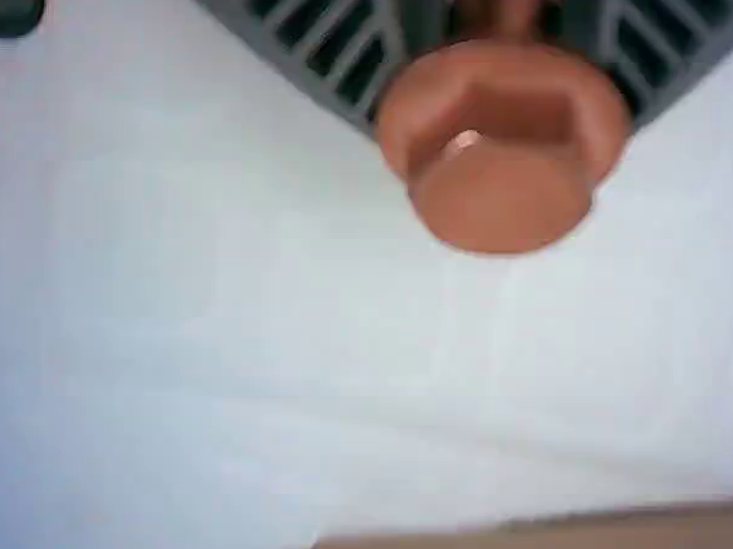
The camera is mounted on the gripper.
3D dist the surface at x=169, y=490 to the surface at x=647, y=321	29.8 centimeters.
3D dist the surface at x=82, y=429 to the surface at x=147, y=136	16.6 centimeters.
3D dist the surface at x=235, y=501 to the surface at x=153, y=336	10.1 centimeters.
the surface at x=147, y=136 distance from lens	32.0 centimeters.
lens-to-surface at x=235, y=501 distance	29.5 centimeters.
